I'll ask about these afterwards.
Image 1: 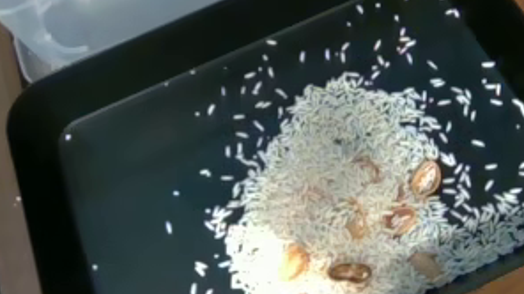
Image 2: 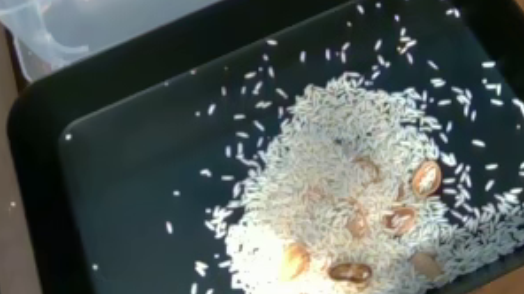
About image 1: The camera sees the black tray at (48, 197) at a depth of 310 millimetres.
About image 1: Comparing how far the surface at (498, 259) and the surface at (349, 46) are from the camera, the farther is the surface at (349, 46).
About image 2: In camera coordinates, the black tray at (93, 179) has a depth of 325 millimetres.
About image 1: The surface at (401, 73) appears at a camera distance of 319 millimetres.
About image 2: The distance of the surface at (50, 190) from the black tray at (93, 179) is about 23 millimetres.
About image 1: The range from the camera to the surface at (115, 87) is 332 millimetres.
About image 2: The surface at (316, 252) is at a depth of 293 millimetres.
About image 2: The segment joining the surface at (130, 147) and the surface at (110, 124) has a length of 20 millimetres.
